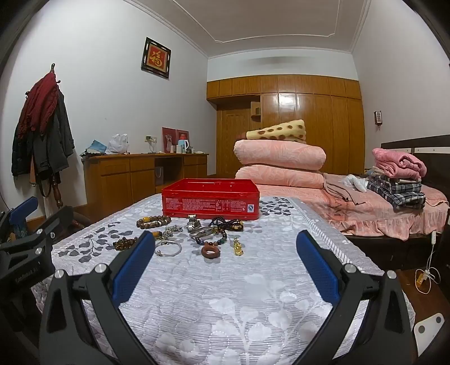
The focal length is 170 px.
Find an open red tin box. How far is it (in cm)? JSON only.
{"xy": [210, 203], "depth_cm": 40.9}
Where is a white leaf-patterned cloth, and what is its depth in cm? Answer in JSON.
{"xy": [225, 295], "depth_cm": 16.6}
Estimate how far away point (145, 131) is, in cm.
234.5
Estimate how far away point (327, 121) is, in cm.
291.8
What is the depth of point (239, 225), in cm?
35.3
